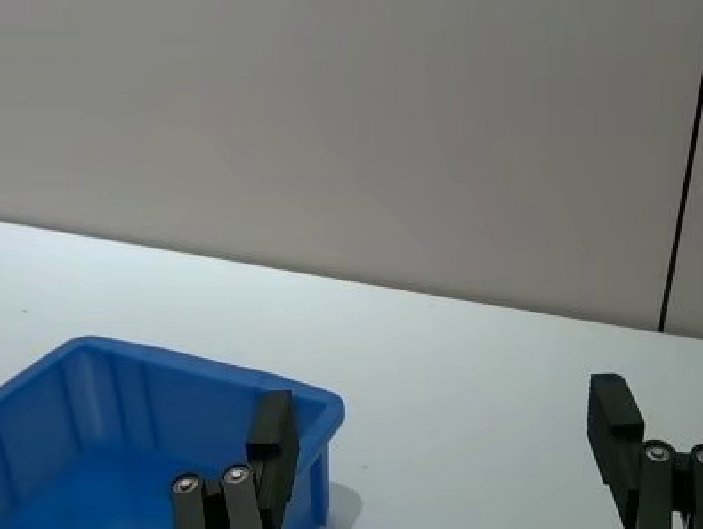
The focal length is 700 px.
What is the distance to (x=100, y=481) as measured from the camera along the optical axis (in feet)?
1.369

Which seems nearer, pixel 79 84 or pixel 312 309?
pixel 312 309

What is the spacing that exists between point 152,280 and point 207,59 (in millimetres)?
199

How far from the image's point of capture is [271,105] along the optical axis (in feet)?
1.960

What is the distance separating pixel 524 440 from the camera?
17.28 inches

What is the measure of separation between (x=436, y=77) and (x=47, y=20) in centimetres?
36.1

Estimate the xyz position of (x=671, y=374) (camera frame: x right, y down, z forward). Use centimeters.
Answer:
(23.1, 8.0, 49.1)

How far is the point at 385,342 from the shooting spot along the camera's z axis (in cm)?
54.3

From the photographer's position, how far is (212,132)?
24.75 inches

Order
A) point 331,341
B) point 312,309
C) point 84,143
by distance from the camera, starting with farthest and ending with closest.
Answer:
1. point 84,143
2. point 312,309
3. point 331,341

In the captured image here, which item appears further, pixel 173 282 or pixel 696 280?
pixel 173 282

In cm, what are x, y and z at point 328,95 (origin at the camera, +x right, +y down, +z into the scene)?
(-1.9, -13.9, 57.3)

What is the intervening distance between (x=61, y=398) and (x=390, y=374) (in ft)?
0.692

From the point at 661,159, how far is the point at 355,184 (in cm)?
24.8

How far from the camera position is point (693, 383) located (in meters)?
0.479

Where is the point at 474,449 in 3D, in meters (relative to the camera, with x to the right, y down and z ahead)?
(0.076, 0.114, 0.435)

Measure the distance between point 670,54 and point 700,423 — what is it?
25.1 centimetres

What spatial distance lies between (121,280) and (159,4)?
24.0 centimetres

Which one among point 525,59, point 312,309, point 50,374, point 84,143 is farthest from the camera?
point 84,143

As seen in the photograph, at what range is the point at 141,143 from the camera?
662mm

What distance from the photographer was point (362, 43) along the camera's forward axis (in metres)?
0.544

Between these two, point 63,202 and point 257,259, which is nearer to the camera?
point 257,259

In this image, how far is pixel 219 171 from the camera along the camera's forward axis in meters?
0.645
